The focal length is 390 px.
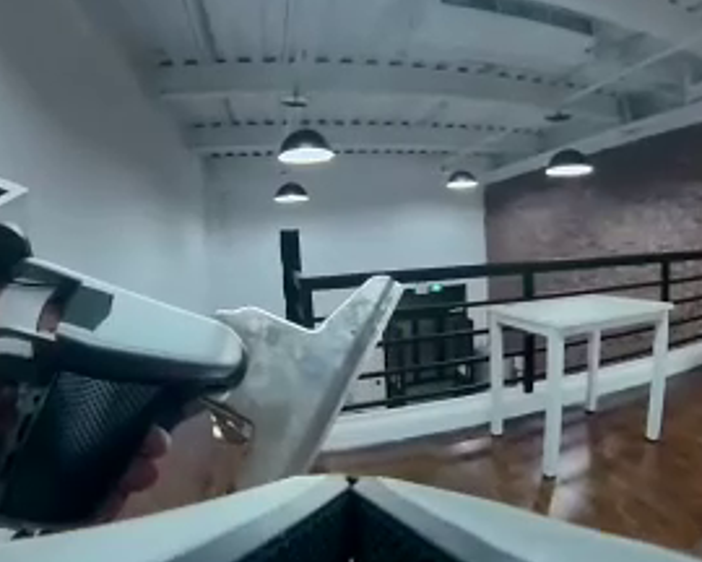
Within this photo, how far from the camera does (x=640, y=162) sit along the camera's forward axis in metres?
4.424

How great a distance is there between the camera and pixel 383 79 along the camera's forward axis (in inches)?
148.65

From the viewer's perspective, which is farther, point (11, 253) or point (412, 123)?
point (412, 123)

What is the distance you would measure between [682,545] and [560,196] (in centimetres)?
607.8

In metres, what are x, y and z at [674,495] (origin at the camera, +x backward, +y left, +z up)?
(-1.297, -1.427, -0.944)

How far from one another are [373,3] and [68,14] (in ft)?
7.041

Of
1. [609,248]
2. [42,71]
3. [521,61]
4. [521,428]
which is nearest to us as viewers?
[42,71]

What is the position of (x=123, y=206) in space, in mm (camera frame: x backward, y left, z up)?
(-2955, 1873, 615)

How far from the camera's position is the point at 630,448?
5.750ft

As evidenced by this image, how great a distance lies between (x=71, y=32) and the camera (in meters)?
1.809

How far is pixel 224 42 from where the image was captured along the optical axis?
3.122 metres

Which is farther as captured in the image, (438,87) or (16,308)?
(438,87)

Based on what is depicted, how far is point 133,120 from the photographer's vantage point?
304.2cm

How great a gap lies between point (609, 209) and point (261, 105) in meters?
5.066

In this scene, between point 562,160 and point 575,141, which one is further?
point 575,141

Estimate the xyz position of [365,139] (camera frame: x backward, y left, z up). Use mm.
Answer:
(-5867, -218, 2194)

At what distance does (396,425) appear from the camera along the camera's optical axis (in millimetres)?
2265

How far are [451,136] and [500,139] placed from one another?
983mm

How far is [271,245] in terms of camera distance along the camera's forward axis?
22.948 feet

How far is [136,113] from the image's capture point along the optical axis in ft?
10.089

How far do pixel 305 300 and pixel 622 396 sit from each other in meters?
2.336

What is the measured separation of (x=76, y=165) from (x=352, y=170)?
5.418 meters

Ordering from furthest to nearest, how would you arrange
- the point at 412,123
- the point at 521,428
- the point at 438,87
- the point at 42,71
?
the point at 412,123, the point at 438,87, the point at 521,428, the point at 42,71
